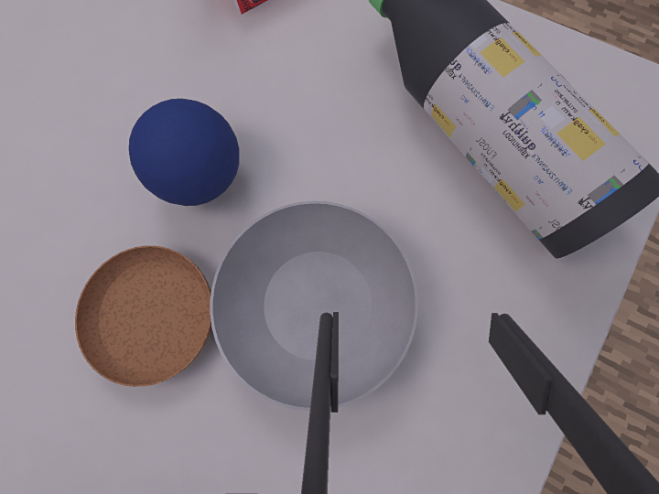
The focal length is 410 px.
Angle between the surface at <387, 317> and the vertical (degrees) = 44
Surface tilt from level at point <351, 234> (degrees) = 51
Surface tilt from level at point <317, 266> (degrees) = 0
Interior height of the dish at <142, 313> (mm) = 14
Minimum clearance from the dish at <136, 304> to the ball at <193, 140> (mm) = 29
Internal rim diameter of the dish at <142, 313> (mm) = 86
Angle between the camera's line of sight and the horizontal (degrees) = 78
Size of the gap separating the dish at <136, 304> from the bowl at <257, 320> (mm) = 10
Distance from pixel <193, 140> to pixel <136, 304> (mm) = 119
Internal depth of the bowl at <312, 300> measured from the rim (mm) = 34
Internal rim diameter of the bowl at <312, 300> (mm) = 117
